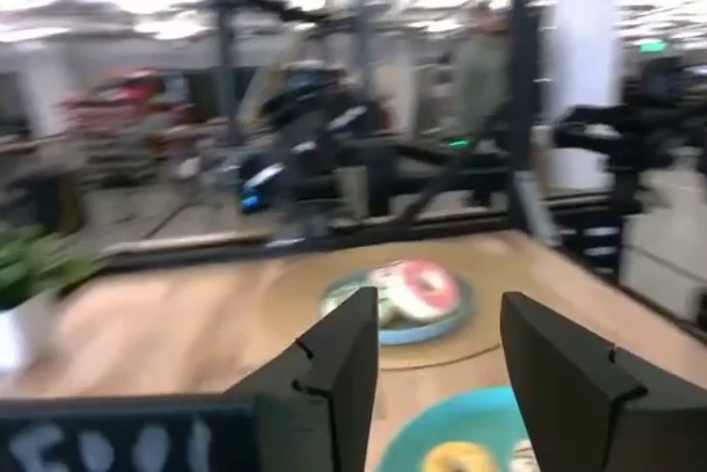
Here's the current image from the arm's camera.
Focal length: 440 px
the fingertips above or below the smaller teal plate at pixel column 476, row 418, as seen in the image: above
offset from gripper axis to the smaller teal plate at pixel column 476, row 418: 0.039 m right, 0.171 m down
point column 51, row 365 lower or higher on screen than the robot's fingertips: lower
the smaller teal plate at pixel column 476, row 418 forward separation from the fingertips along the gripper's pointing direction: 0.147 m
